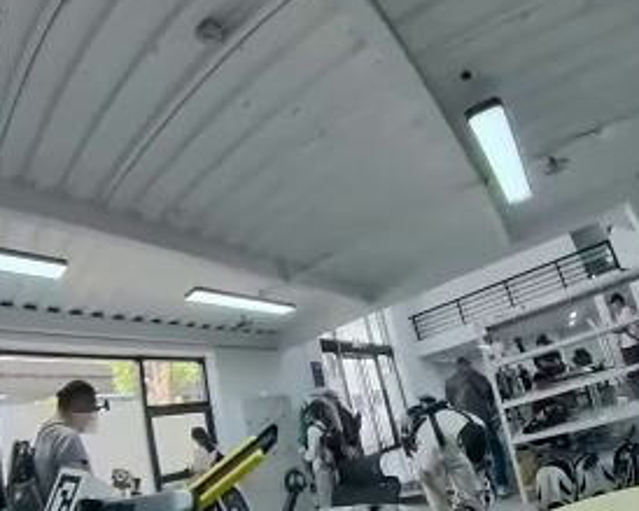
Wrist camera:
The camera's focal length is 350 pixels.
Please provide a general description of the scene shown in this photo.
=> The photo shows a tilted view of an indoor workspace with a high, ribbed ceiling and several lit rectangular lamps. Several people are standing or bending over in the lower part of the view, near windows and a shelving unit. A railing runs along an upper level on the right.
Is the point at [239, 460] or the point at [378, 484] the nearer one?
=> point at [239, 460]
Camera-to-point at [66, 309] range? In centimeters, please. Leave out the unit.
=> 337
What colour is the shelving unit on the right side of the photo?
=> The shelving unit is white.
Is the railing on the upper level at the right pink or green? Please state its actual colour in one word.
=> Black.
